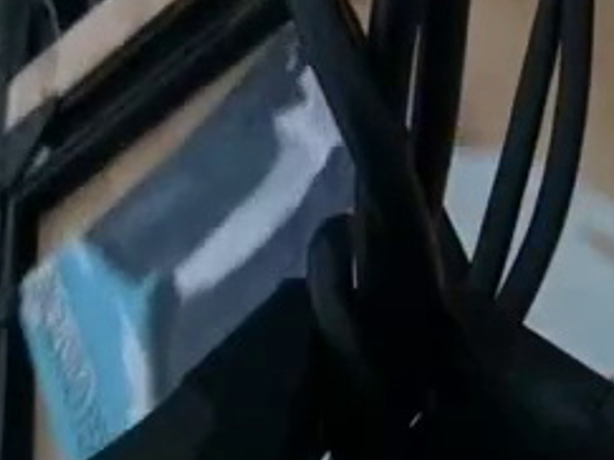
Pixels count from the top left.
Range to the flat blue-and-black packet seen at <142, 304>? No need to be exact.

39 cm.

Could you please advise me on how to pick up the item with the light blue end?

Grip it gently by its edges and keep clear of the black cables so that nothing snags.

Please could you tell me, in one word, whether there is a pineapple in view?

No

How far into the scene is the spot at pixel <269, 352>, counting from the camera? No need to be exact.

8 cm.

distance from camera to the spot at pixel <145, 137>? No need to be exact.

48 cm.

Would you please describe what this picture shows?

It is a blurry close-up of black cables and dark equipment in front of a shiny dark item with a light blue end, with a tan surface behind.

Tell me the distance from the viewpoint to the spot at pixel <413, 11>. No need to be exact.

9 cm.

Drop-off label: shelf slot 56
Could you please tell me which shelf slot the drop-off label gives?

The drop-off label gives shelf slot 56.

